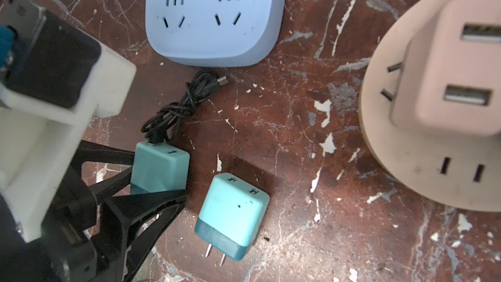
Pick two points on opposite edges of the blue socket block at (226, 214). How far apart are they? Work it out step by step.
Physical span ≈ 4.2 cm
Edges: (203, 205), (258, 227)
Span in pixels = sqrt((258 - 203)^2 + (227 - 205)^2) = 59 px
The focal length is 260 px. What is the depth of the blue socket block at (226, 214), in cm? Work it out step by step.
Distance = focal length * physical span / span in pixels = 260 * 4.2 / 59 = 18.5 cm
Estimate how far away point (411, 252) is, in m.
0.156
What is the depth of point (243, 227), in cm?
17.3
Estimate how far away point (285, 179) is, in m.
0.186
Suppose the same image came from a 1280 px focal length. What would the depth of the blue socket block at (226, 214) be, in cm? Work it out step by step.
Distance = focal length * physical span / span in pixels = 1280 * 4.2 / 59 = 91.1 cm
